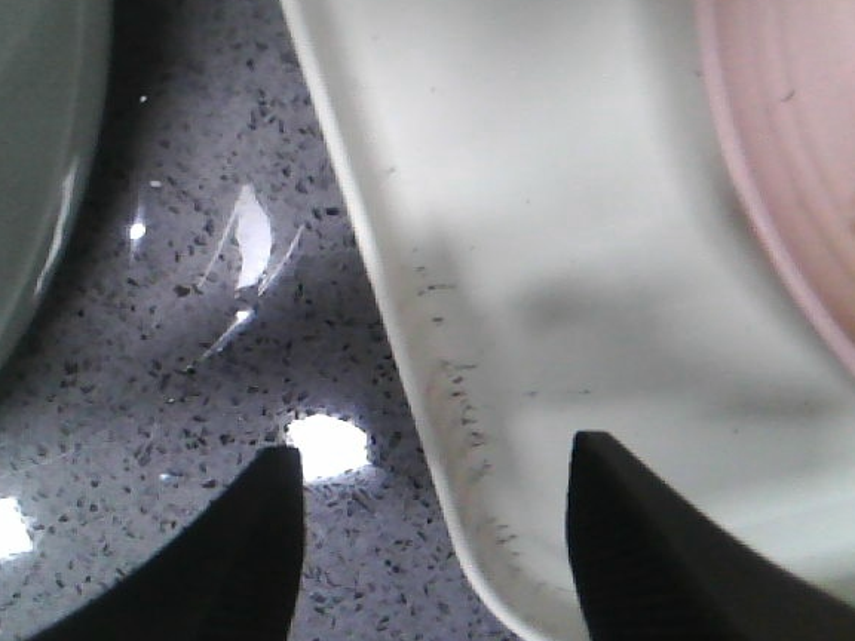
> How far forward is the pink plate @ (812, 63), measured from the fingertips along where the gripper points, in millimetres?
35 millimetres.
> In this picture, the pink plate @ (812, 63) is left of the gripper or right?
Right.
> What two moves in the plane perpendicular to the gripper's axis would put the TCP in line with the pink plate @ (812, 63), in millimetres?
Right by 67 millimetres; up by 64 millimetres.
